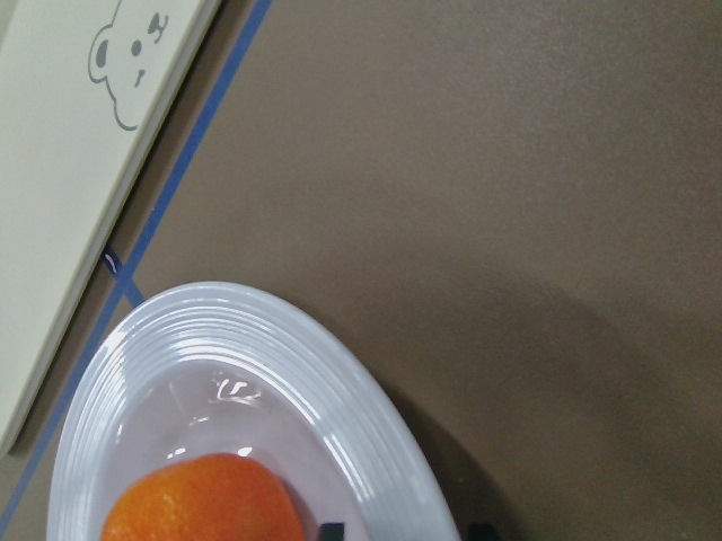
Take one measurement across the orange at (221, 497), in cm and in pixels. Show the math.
Physical span ≈ 5.4 cm
Edge pixels: (121, 497), (288, 497)
Span in pixels = 288 − 121 = 167 px
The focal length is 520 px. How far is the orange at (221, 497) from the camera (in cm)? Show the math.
Distance from the camera = focal length × physical span / span in pixels = 520 × 5.4 / 167 = 16.8 cm
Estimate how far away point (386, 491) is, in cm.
14.0
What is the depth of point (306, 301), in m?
0.208
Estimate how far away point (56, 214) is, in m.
0.332
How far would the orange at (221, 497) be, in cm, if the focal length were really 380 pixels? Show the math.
Distance from the camera = focal length × physical span / span in pixels = 380 × 5.4 / 167 = 12.3 cm
